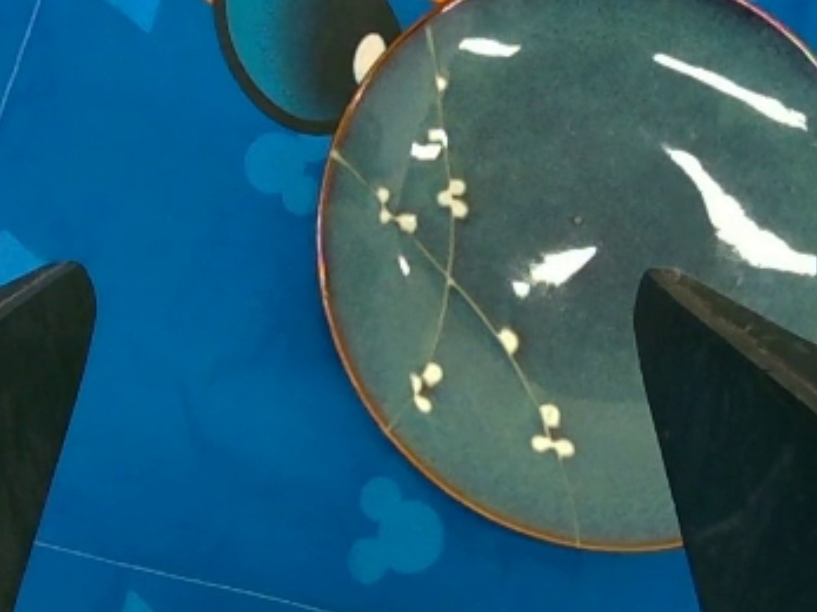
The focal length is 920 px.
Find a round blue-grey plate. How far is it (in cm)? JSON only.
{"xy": [582, 128], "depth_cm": 35.6}
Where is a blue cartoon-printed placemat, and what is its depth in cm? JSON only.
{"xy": [248, 563], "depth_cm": 32.3}
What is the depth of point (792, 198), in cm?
34.9
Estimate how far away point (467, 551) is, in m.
0.33
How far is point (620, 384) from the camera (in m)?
0.34
